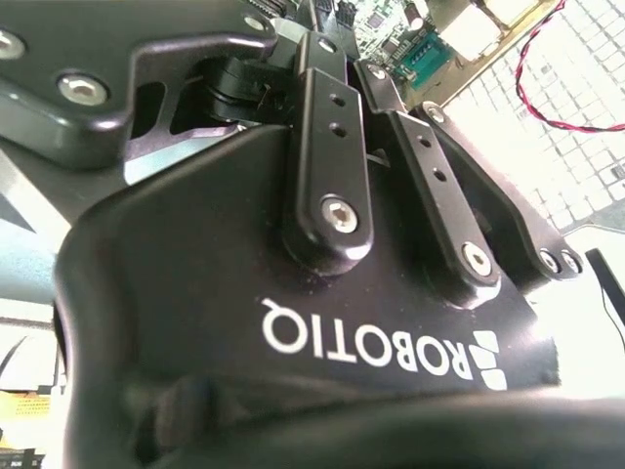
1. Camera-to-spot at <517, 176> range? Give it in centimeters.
15.1 cm
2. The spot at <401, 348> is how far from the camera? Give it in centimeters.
8.0 cm
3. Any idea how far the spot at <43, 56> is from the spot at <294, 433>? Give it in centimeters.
9.0 cm
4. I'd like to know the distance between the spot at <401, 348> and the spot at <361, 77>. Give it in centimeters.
10.8 cm
